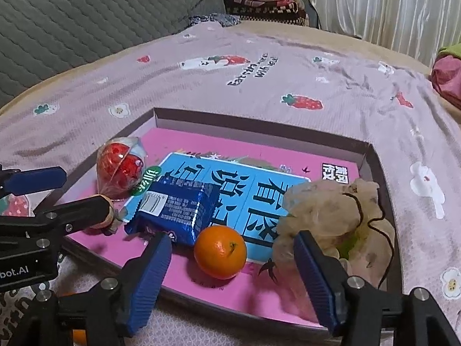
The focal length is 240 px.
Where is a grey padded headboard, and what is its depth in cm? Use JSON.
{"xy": [60, 4], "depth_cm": 48.5}
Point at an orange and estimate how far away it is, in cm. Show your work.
Pixel: (220, 252)
Edges: (196, 240), (245, 264)
Span in pixels = √((245 − 196)² + (264 − 240)²) = 55 px
Actual span ≈ 3.6 cm
Depth = focal length × actual span / span in pixels = 240 × 3.6 / 55 = 15.7 cm
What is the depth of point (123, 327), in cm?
5.8
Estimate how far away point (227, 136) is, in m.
0.31
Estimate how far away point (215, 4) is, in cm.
138.7
